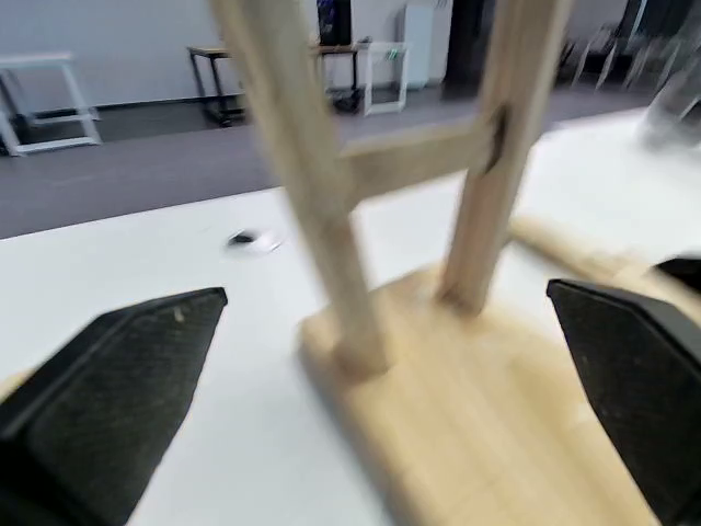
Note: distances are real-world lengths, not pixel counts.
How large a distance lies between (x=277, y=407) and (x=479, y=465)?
12.5 centimetres

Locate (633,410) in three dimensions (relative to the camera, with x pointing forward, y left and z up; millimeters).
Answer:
(65, -54, -26)

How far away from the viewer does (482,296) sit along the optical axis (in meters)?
0.252

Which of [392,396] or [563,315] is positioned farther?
[392,396]

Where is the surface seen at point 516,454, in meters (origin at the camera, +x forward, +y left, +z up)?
(0.175, -0.083, -0.092)

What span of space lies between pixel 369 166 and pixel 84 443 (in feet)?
0.426

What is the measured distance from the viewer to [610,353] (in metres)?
0.072

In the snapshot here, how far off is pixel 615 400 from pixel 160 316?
9.7 cm

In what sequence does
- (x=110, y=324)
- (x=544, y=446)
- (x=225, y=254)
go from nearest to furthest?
(x=110, y=324), (x=544, y=446), (x=225, y=254)

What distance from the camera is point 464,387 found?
206 mm

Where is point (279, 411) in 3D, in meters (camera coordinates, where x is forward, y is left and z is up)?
(0.216, 0.052, -0.086)

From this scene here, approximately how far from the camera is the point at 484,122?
192mm

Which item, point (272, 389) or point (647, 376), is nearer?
point (647, 376)

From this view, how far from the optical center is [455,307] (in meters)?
0.263

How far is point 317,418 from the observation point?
8.38 inches

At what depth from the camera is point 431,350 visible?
229 mm

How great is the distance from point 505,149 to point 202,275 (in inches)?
11.44

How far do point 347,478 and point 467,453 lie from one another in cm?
6.7

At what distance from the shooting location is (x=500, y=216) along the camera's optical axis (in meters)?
0.218

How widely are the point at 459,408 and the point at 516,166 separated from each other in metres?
0.149

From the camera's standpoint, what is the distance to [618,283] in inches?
11.79

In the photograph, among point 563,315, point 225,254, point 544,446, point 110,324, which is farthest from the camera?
point 225,254

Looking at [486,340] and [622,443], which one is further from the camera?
[486,340]
